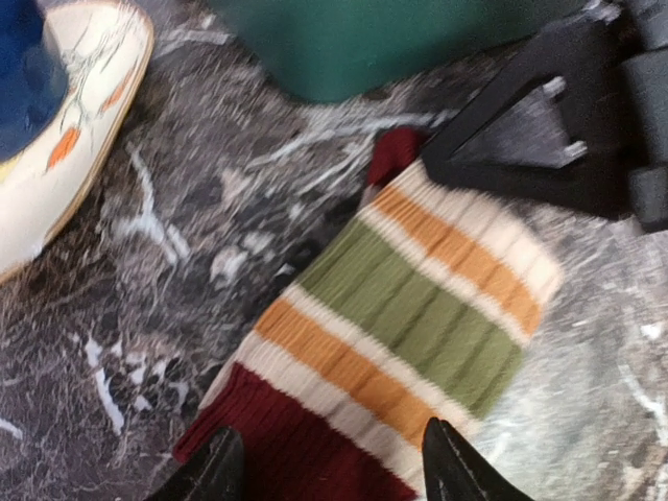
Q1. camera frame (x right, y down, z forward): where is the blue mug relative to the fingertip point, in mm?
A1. (-137, -133, 23)

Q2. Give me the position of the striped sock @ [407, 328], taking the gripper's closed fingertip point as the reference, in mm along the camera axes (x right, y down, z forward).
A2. (26, -26, 29)

